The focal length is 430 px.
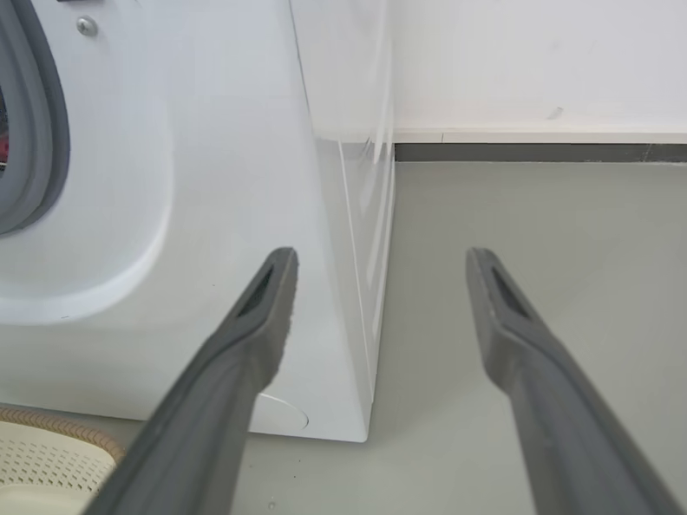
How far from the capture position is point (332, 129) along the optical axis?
0.24 meters

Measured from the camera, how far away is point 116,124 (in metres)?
0.23

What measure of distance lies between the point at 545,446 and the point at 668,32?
0.85 meters

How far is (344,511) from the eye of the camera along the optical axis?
453 mm

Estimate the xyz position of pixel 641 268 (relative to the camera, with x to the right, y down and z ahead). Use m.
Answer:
(0.457, 0.017, 0.619)

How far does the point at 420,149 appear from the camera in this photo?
876 mm

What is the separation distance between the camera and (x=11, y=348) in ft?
1.38

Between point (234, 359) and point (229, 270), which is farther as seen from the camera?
point (229, 270)

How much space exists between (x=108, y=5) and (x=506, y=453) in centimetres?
51.8

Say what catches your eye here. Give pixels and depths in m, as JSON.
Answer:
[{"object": "grey door seal", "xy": [43, 101], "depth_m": 0.230}]

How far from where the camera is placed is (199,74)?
0.18 m

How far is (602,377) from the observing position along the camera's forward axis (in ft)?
1.68

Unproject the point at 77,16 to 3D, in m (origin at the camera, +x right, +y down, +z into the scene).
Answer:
(-0.122, -0.111, 0.194)

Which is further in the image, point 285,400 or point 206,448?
point 285,400

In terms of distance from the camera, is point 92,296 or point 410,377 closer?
point 92,296

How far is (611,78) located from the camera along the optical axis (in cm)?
69.6

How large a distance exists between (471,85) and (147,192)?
670mm

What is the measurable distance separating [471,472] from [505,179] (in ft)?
1.80
